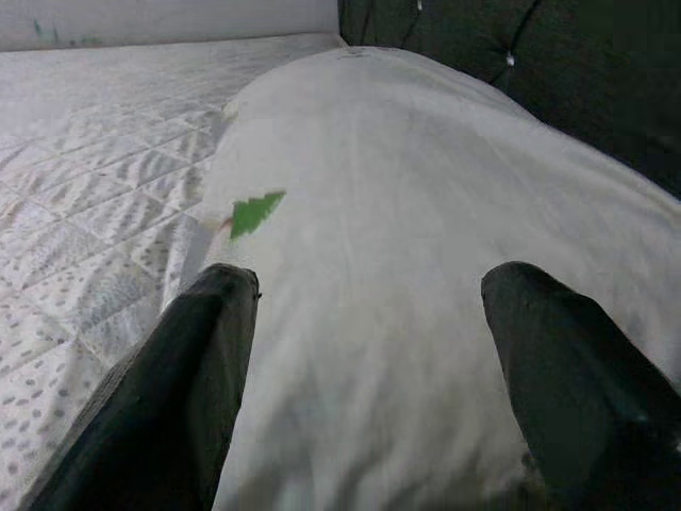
Does pixel (x=665, y=341) or pixel (x=526, y=358) sit farther from the camera? Answer: pixel (x=665, y=341)
Can you tell how far pixel (x=435, y=44) is from the camera (centimetres)? Answer: 59.8 centimetres
Any idea how far pixel (x=353, y=120) is from pixel (x=407, y=245) (centimetres)? Answer: 13.8 centimetres
distance camera pixel (x=389, y=437)
Give it in centimetres. Answer: 20.1 centimetres
am i right that pixel (x=353, y=120) is further from camera than pixel (x=281, y=472)
Return a boolean. Answer: true
What distance is pixel (x=407, y=245) from the camera at (centimetres)? Answer: 23.4 centimetres
how far pixel (x=665, y=341) from pixel (x=389, y=437)
Give it in centimetres. Answer: 13.5 centimetres
